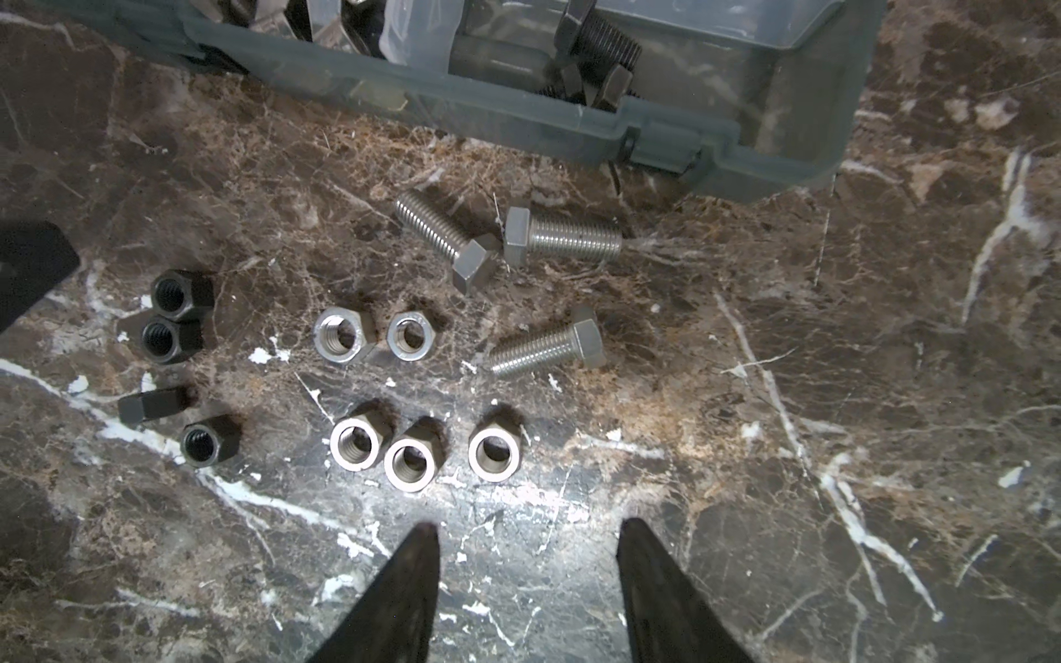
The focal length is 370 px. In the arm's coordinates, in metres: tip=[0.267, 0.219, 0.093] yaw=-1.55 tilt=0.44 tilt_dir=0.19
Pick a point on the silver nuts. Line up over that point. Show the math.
Silver nuts: pixel (410, 459)
Spot straight below the gripper: (544, 438)
Error right in the image ≈ -0.065 m
Error up in the image ≈ -0.012 m
Image right, in the arm's axes = (cos(yaw), sin(yaw)) = (cos(-1.55), sin(-1.55)) = (0.021, -1.000)
Image up, in the arm's axes = (-sin(yaw), cos(yaw)) = (1.000, 0.021)
Move = error right × image right + error up × image up = -0.065 × (0.021, -1.000) + (-0.012) × (1.000, 0.021) = (-0.013, 0.065) m
Goal = tip + move = (0.267, 0.219) + (-0.013, 0.065) = (0.254, 0.284) m
Distance to move = √((-0.013)² + 0.065²) = 0.066 m
Already lined up (within 0.02 m)? 0.066 ≥ 0.02, so no
